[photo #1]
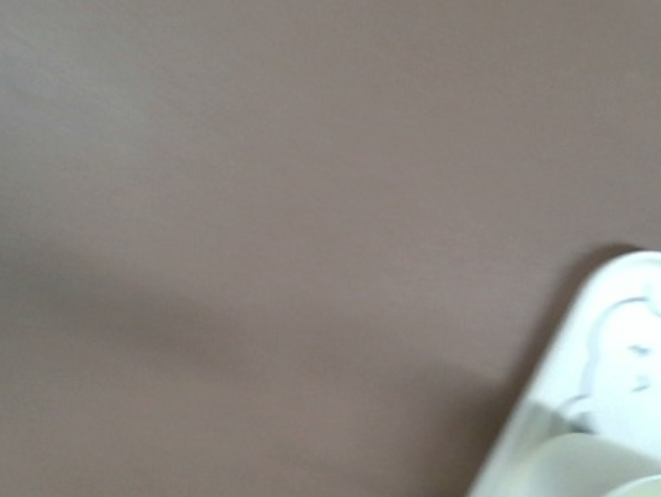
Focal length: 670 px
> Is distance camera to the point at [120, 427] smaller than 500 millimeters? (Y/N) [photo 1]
Y
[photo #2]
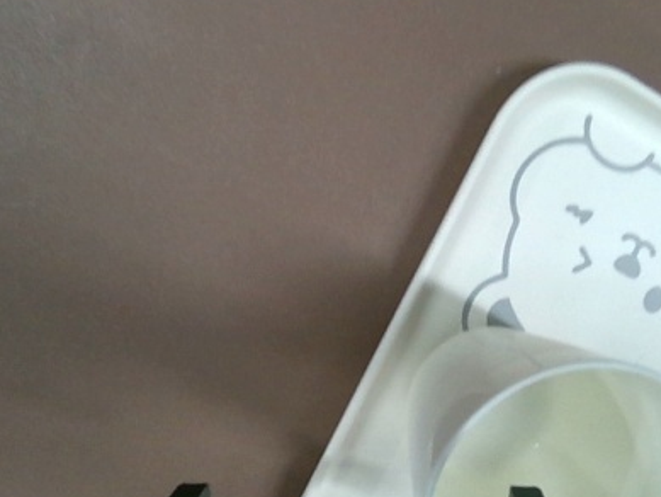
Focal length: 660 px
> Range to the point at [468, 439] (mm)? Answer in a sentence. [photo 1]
The distance between the lens and the point at [468, 439] is 303 millimeters.
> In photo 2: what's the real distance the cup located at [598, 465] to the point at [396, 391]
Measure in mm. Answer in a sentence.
distance from the cup located at [598, 465] to the point at [396, 391] is roughly 68 millimeters
